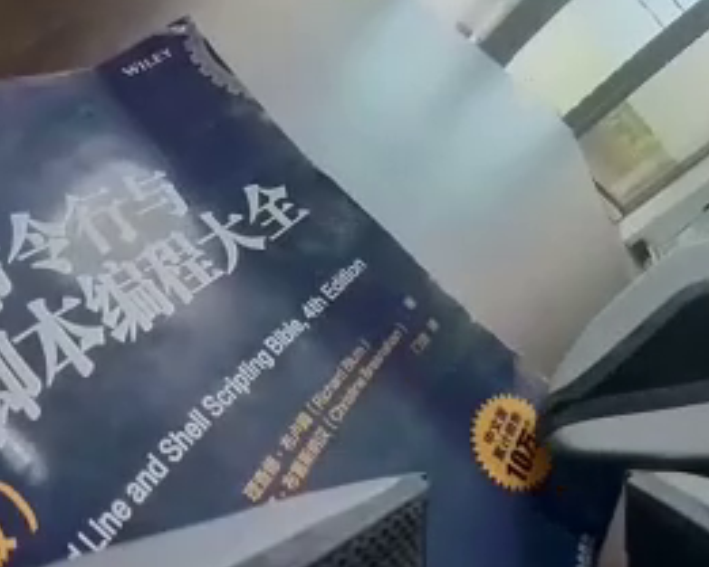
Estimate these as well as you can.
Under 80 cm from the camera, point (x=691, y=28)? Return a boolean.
false

